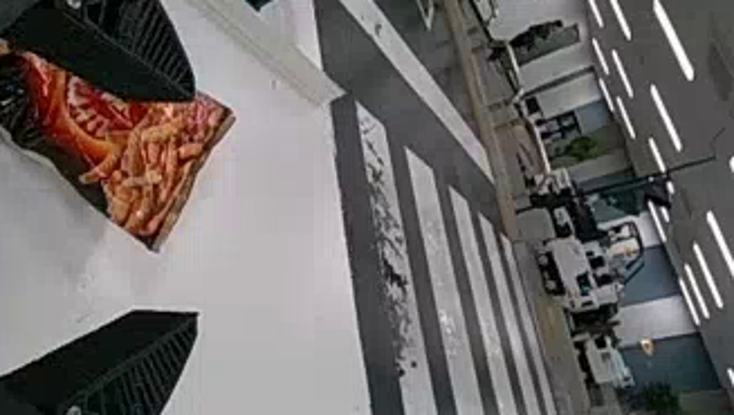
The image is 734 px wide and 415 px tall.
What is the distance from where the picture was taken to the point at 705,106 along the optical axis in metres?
5.908

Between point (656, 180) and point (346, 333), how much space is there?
20.804 feet

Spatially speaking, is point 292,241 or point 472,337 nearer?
point 292,241

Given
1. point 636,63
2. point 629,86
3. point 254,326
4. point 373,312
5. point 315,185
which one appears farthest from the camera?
point 629,86

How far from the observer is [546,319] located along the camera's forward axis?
6670 mm

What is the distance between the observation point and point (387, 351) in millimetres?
2373

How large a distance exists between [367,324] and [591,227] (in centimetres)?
840.7

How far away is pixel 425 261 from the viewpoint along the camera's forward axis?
3.255 meters

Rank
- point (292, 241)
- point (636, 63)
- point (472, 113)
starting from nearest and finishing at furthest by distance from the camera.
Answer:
point (292, 241) < point (472, 113) < point (636, 63)

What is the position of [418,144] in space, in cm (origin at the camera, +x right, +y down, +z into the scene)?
(41.7, -51.0, 396.0)

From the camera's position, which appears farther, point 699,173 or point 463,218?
point 699,173

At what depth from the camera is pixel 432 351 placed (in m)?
2.882

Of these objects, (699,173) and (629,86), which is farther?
(629,86)

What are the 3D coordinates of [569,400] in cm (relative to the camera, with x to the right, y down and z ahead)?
(259.2, 248.3, 624.5)

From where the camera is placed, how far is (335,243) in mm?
677

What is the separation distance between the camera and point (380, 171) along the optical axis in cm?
302.1

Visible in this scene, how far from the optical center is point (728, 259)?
7161mm

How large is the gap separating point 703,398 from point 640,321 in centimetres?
203.8

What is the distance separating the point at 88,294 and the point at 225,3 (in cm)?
37.6

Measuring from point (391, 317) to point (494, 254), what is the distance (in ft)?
9.761

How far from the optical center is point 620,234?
36.574 feet

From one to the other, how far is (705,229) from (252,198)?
30.679ft

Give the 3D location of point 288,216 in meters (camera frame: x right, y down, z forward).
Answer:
(-0.095, 0.011, 0.593)
